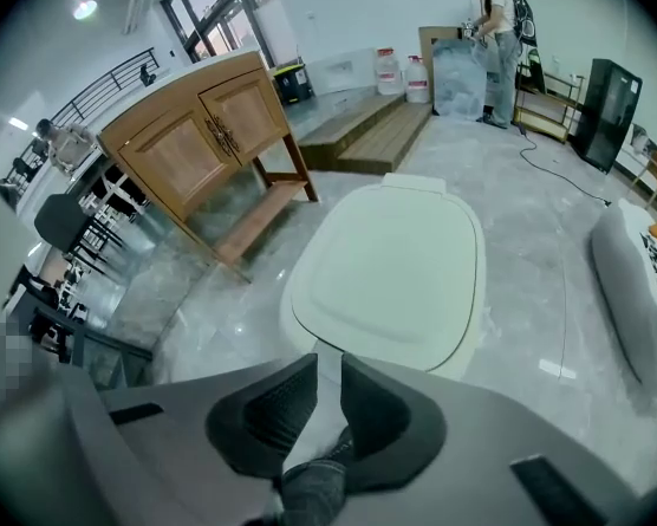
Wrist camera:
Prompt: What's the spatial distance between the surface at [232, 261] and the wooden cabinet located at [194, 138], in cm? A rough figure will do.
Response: The distance of the surface at [232, 261] from the wooden cabinet located at [194, 138] is about 47 cm.

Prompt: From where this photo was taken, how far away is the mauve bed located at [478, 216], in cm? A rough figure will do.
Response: I can't tell, because I don't see any mauve bed.

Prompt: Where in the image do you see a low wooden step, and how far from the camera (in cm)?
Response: [365, 132], 114 cm

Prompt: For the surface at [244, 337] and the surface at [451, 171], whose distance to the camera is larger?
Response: Ranking the surface at [244, 337] and the surface at [451, 171] by depth, the farther comes out as the surface at [451, 171].

